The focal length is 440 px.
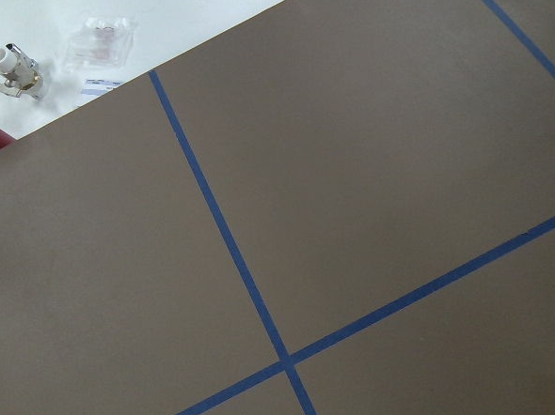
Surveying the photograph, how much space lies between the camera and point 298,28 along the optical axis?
0.556 m

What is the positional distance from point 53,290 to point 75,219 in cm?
8.6

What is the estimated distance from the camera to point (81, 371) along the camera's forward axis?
45.9 centimetres

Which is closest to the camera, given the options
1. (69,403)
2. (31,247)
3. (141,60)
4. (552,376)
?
(552,376)

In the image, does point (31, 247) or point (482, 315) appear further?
point (31, 247)

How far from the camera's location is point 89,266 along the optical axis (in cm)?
49.6

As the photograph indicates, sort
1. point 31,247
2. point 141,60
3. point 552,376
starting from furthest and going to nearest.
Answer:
point 141,60
point 31,247
point 552,376

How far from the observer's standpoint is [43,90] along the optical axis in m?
0.685

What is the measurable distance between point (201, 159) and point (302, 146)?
0.394 feet

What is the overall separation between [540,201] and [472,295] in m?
0.120

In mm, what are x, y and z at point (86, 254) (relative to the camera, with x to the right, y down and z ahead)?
(-221, 55, 500)

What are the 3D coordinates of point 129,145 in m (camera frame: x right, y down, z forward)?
(-0.184, -0.078, 0.538)

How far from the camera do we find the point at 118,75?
26.52 inches

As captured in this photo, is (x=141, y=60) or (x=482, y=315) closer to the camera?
(x=482, y=315)

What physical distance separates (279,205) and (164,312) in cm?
17.0

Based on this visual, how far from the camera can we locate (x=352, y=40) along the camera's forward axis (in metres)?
0.537

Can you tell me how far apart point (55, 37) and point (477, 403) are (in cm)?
78.5

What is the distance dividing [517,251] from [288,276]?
0.228m

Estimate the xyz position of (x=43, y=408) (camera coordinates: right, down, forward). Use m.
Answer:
(-0.245, 0.212, 0.452)

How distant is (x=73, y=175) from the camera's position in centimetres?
53.6

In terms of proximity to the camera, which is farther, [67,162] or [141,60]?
[141,60]

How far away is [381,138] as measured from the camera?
1.612 ft

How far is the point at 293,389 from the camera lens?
1.389ft
